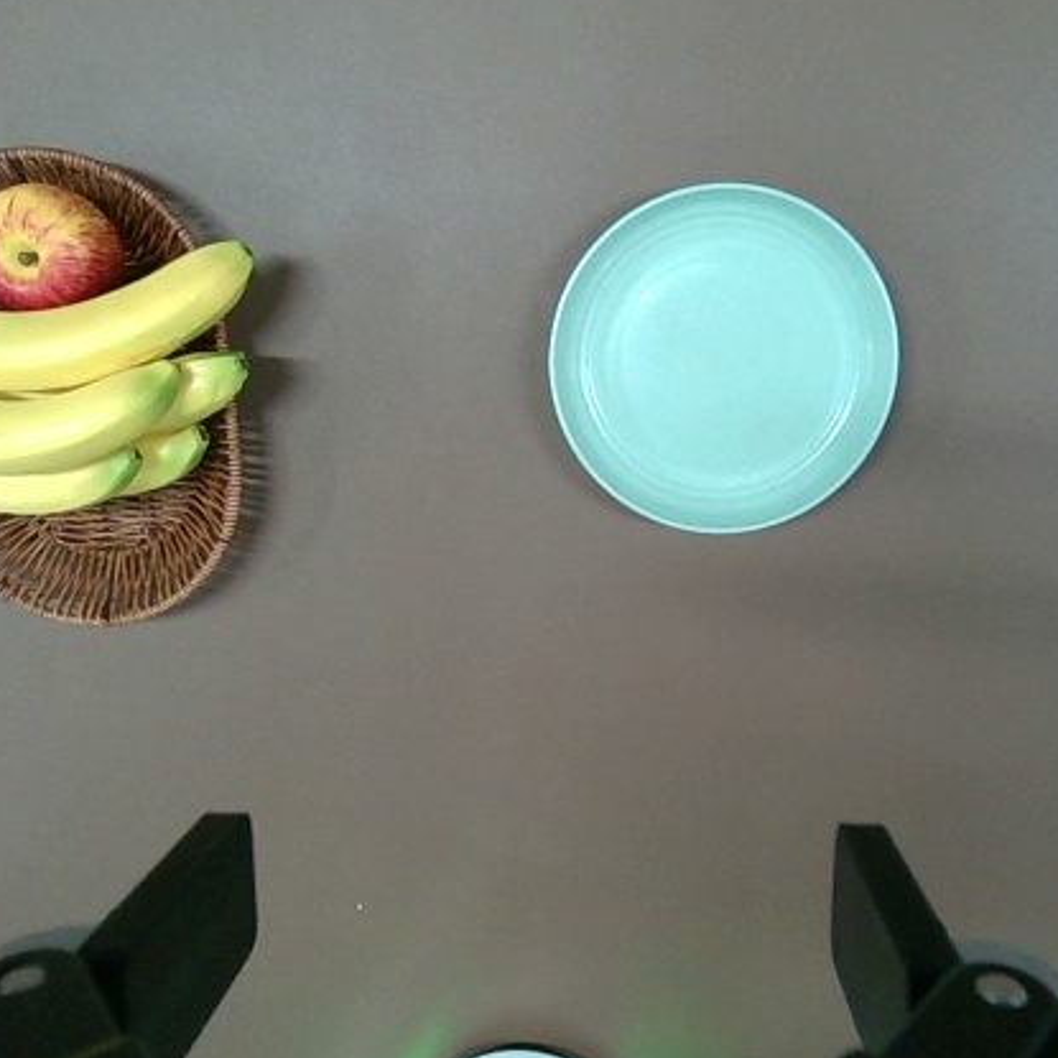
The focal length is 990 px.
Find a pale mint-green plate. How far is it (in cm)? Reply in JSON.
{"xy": [725, 358], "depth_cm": 58.7}
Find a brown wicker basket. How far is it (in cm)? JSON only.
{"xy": [80, 562], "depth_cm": 62.2}
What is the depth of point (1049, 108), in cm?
55.6
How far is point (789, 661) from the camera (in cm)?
63.4
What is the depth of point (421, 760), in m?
0.658
